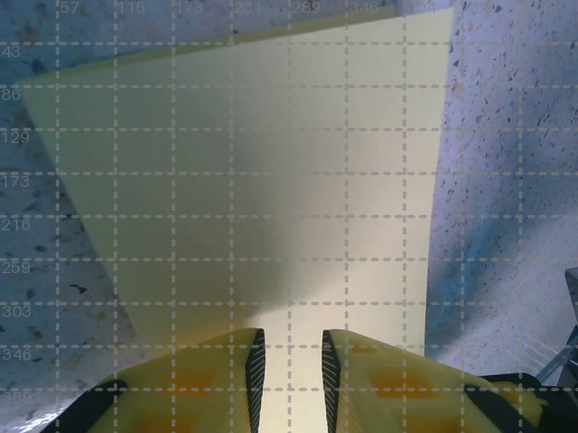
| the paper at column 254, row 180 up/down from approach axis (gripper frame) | 4.0 cm up. |
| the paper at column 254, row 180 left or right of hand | Left. |
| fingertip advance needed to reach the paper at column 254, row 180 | 1.6 cm. |
